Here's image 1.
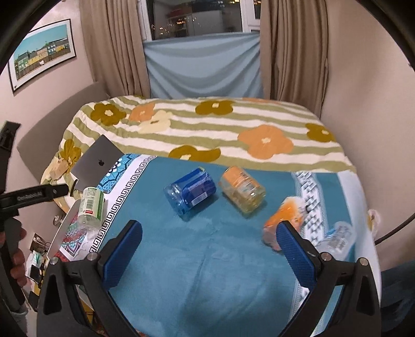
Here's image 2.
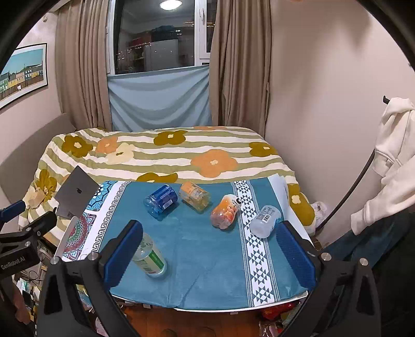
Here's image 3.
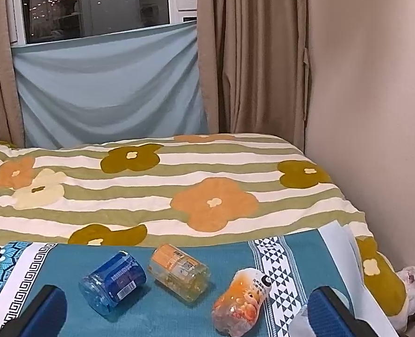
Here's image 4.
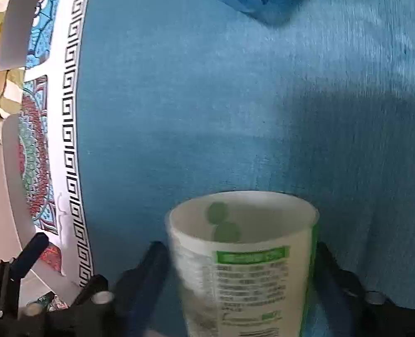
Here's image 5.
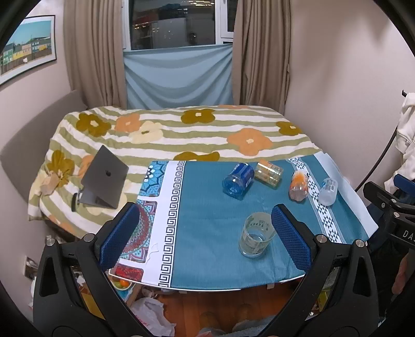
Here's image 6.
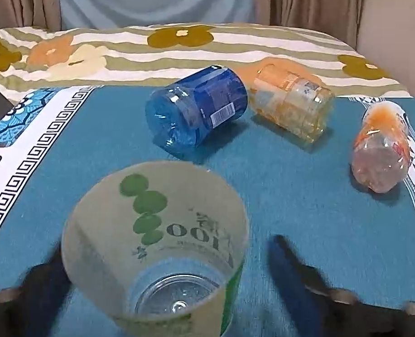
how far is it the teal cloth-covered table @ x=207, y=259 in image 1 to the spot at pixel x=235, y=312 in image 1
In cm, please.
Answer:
10.6 centimetres
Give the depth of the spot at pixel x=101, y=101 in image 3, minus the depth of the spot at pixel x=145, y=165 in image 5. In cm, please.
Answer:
71.4 centimetres
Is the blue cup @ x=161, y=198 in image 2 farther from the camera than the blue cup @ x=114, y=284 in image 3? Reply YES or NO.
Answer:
YES
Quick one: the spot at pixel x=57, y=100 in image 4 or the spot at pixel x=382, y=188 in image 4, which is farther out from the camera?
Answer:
the spot at pixel x=57, y=100 in image 4
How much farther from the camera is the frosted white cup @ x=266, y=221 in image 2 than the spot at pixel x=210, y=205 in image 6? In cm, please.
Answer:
24.8 centimetres
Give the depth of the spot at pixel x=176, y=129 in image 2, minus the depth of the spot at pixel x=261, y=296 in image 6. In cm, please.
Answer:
113.3 centimetres
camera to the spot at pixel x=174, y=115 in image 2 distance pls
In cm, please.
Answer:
156.6 centimetres
